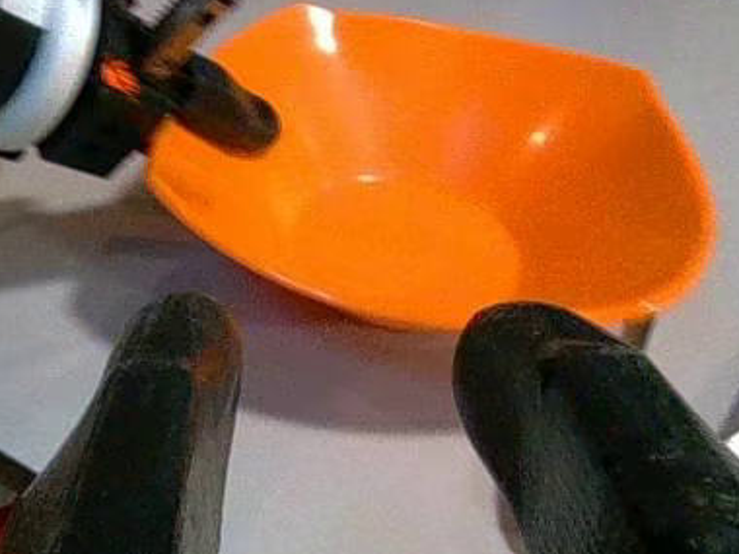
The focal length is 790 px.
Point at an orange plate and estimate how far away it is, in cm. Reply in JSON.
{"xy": [454, 172], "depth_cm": 34.3}
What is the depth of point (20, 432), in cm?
23.0
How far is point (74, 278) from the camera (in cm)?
29.1
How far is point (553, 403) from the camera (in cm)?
7.5
